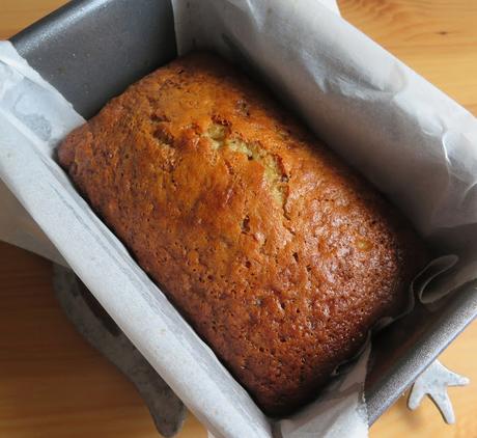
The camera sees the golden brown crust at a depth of 18.4 in.
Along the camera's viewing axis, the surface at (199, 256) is 18.6 in out.
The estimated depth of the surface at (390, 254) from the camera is 18.8 in.
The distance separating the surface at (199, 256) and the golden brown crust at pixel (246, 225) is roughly 1.2 in.
